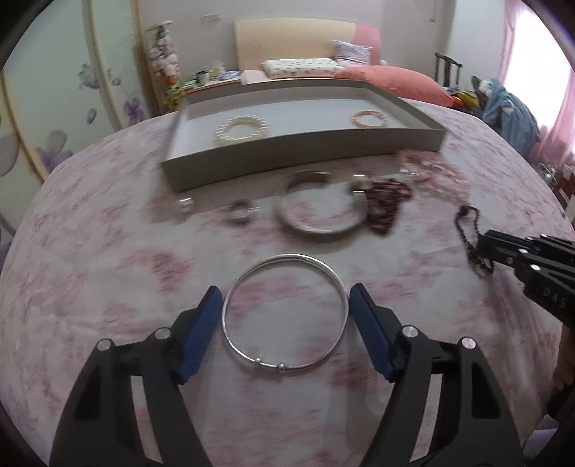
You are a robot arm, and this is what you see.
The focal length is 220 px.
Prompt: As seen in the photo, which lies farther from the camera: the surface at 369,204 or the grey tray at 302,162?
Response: The grey tray at 302,162.

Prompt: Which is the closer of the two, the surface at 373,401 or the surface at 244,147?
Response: The surface at 373,401.

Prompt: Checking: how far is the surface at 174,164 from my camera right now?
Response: 6.1 inches.

